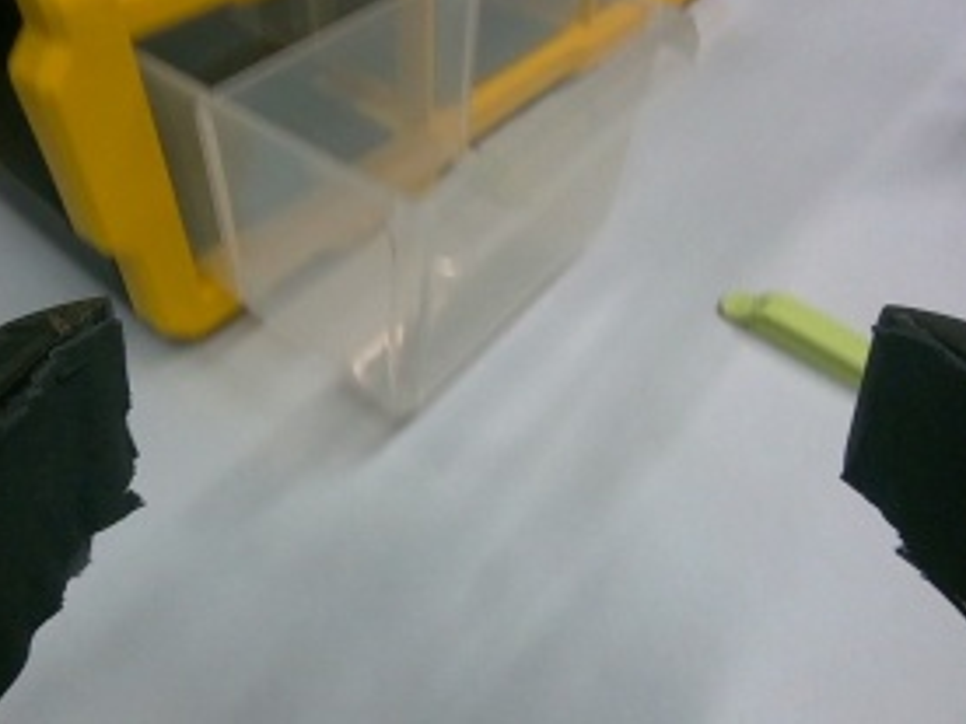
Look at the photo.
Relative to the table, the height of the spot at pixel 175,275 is thirty-seven millimetres.
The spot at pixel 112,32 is one hundred fourteen millimetres above the table.
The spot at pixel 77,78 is one hundred seven millimetres above the table.
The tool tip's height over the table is one hundred twelve millimetres.
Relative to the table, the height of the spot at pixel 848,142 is zero millimetres.
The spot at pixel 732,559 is zero millimetres above the table.
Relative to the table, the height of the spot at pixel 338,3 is ninety-one millimetres.
